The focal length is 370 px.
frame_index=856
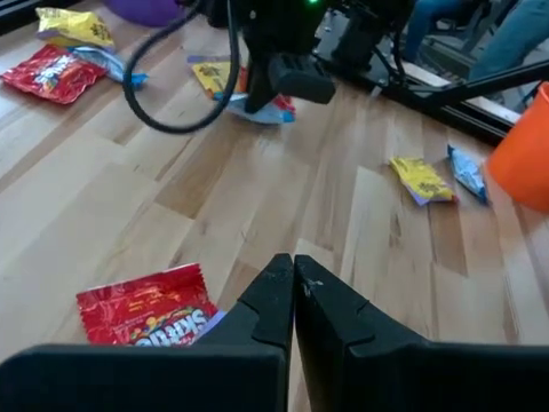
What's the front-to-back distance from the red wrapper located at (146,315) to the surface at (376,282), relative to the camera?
approx. 9.6 cm
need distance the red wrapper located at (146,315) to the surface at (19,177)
approx. 15.2 cm
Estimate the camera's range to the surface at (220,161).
approx. 36.5 cm
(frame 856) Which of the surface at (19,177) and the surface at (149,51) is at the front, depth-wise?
the surface at (19,177)
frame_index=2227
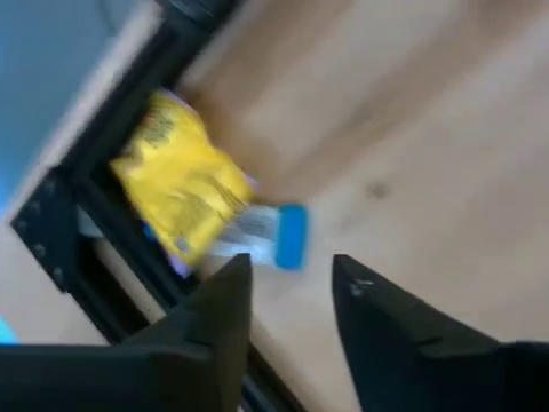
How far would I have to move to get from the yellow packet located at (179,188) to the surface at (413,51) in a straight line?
approx. 12.7 cm
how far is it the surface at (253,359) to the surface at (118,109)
approx. 16.1 cm
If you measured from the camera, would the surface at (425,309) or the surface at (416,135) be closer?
the surface at (425,309)
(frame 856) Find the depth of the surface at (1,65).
approx. 34.9 cm
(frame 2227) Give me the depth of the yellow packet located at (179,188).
approx. 19.3 cm
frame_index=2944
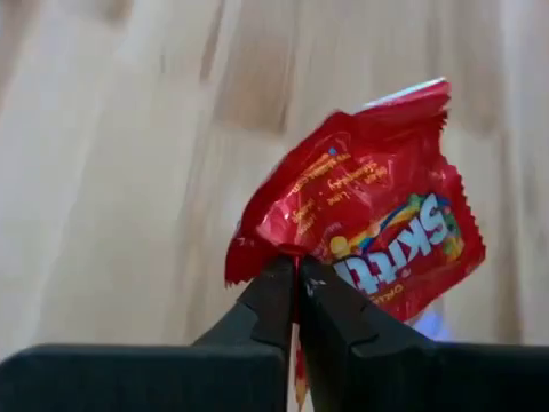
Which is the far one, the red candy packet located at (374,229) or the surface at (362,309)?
the red candy packet located at (374,229)
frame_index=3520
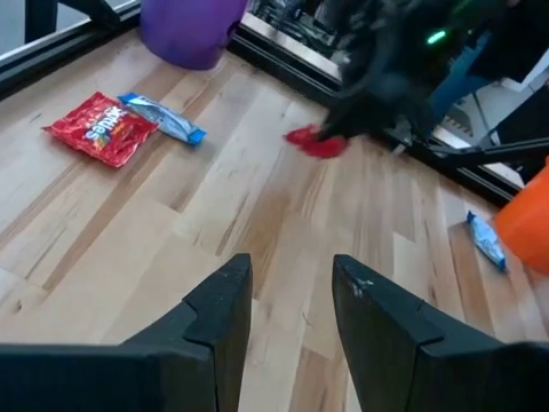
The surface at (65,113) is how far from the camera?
approx. 33.6 cm
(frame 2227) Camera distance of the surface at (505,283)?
approx. 17.0 cm
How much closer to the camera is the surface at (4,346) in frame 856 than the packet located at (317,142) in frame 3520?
17.4 cm
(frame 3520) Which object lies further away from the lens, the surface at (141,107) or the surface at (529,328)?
the surface at (529,328)
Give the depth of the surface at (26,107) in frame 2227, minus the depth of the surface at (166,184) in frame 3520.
102.8 cm
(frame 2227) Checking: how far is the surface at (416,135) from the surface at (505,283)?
approx. 7.9 cm
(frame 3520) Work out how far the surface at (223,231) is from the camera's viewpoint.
approx. 33.2 cm
